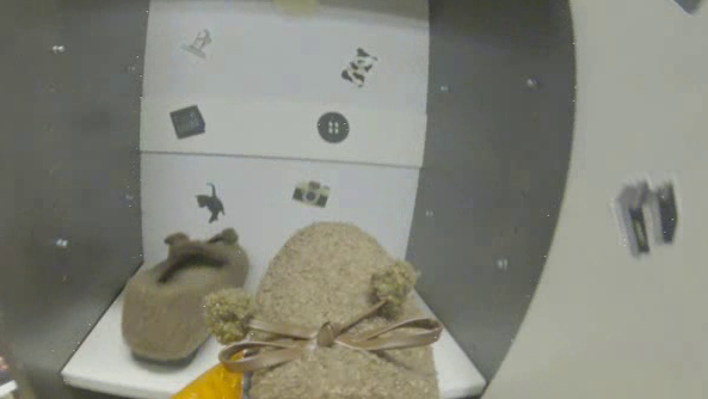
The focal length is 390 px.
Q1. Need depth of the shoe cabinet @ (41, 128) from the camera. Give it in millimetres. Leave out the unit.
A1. 198

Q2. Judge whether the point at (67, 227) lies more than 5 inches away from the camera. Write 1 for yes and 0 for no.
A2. 1

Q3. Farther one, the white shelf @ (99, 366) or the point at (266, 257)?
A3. point at (266, 257)

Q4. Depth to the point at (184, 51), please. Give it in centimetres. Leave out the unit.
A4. 40.8

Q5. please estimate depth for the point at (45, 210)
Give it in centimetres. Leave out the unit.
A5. 21.1

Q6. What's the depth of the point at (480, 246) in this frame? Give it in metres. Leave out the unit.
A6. 0.348

